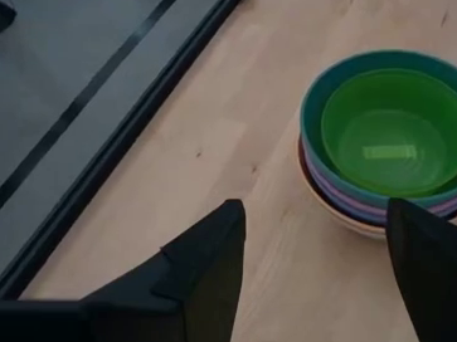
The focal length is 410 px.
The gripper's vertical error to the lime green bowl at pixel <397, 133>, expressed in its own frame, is 5.6 centimetres down.
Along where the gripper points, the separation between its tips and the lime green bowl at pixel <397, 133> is 24.9 centimetres.
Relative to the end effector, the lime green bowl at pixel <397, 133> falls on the right.
